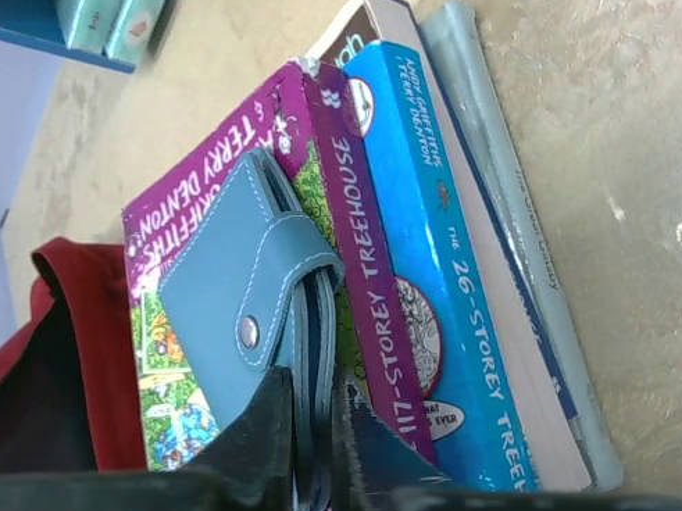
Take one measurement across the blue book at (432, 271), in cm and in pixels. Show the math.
True span ≈ 2.7 cm
Edges: (399, 281), (475, 260)
Apparent span = sqrt((475 - 399)^2 + (281 - 260)^2) = 79 px
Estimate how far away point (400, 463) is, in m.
0.08
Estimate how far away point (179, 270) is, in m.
0.19
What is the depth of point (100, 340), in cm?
38.8
